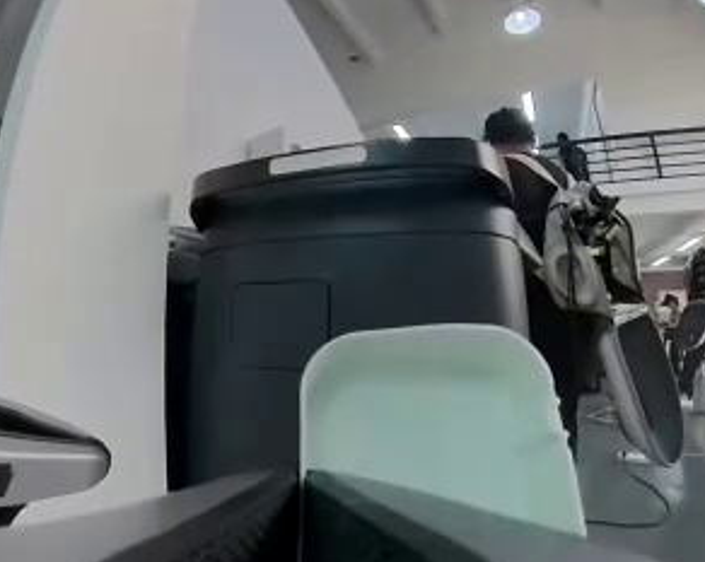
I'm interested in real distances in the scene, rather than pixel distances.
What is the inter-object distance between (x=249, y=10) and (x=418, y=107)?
3653mm

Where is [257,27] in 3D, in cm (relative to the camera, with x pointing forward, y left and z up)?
(216.9, 61.0, 175.7)

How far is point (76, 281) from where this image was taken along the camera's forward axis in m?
0.381

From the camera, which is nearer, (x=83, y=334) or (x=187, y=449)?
(x=83, y=334)

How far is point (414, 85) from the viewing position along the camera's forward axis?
529.1 centimetres

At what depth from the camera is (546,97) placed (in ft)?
15.636

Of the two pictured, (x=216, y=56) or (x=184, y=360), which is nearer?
(x=184, y=360)

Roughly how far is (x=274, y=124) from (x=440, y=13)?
13.839 ft

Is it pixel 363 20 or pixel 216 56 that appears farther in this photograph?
pixel 363 20

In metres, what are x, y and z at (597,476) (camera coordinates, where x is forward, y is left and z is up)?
(1.737, -1.412, -1.075)

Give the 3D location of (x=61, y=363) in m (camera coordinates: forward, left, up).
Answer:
(0.355, 0.353, -0.100)

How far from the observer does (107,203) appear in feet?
1.401

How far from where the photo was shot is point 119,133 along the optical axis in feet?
1.456

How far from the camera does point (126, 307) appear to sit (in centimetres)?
44.7

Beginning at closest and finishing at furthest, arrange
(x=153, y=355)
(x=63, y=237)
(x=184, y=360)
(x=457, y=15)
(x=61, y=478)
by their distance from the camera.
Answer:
(x=61, y=478), (x=63, y=237), (x=153, y=355), (x=184, y=360), (x=457, y=15)

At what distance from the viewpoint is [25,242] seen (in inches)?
12.79

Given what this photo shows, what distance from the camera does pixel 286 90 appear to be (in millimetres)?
2423

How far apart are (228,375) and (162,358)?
0.105m

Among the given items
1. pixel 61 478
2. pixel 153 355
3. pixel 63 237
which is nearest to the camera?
pixel 61 478

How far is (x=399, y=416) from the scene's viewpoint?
0.121 meters

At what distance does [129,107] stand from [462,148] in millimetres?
477

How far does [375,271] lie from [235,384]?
26.1 centimetres

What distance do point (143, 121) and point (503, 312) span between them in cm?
59.1
